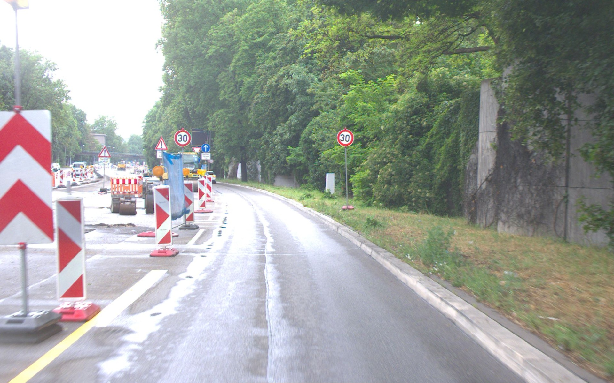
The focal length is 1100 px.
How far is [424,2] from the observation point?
28940mm

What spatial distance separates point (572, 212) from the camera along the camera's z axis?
24.7 meters

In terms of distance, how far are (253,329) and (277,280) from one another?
15.3 feet

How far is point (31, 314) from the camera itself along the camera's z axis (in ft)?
37.0

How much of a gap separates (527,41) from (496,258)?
4555mm

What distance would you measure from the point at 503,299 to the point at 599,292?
1304 mm

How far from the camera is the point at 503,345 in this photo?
361 inches

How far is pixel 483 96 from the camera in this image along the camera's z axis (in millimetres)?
35555

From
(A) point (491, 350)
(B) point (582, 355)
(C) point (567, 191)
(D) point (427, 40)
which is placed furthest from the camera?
(D) point (427, 40)

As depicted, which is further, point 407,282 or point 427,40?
point 427,40

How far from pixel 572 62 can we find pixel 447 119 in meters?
22.0

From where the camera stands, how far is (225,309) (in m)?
12.2

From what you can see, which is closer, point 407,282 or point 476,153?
point 407,282

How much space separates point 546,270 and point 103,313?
20.0 ft

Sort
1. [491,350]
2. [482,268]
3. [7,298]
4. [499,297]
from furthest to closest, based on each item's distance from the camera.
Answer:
[482,268]
[7,298]
[499,297]
[491,350]

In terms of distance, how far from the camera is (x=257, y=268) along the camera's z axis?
686 inches

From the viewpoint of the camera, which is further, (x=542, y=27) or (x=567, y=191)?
(x=567, y=191)

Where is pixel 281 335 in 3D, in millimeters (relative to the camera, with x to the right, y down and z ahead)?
(-220, 1387, 10301)

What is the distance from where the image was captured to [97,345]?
9.62 metres

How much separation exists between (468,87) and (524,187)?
56.7 feet

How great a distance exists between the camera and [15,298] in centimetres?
1313

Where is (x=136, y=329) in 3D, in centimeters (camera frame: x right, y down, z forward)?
(-163, 137, 1060)

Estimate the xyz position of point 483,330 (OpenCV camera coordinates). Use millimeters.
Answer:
(1626, 1294, 9970)
